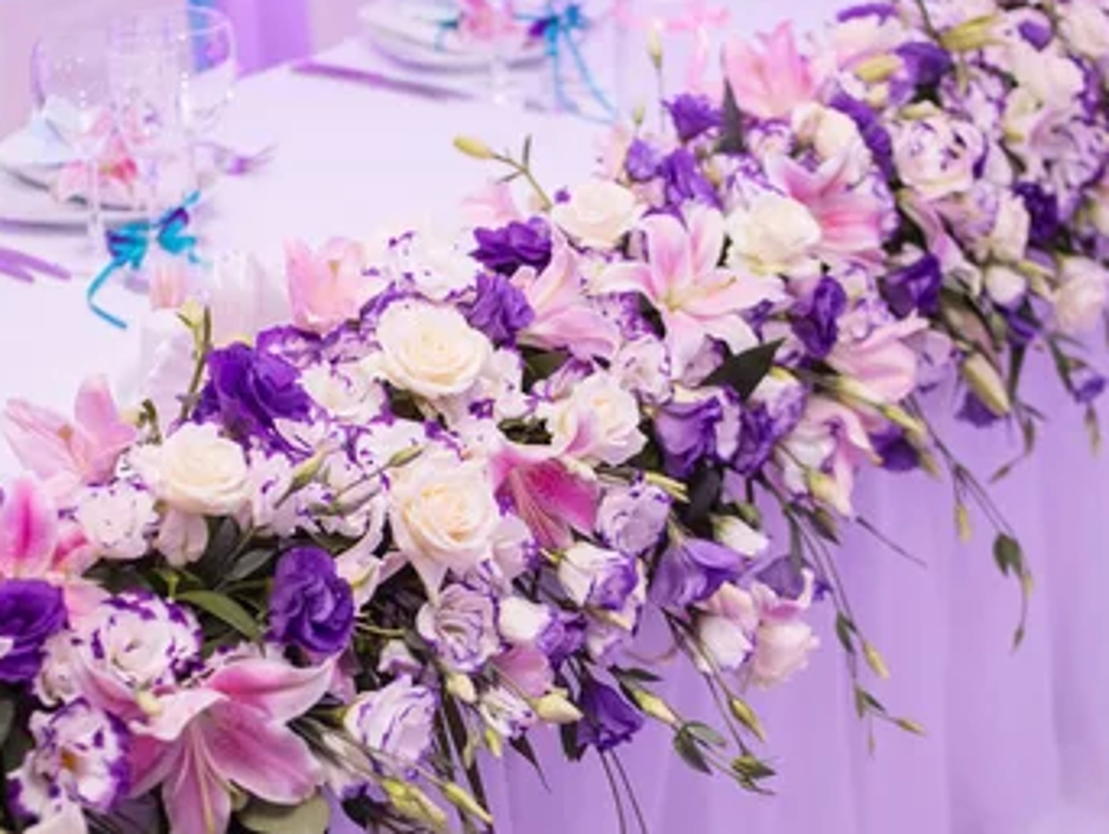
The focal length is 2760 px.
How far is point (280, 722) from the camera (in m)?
1.562
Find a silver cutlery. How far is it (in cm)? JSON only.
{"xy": [381, 82], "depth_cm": 273.8}
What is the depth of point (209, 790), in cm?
155.2
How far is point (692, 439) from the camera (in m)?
1.833
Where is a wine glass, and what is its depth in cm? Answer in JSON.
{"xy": [79, 108], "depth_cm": 228.4}
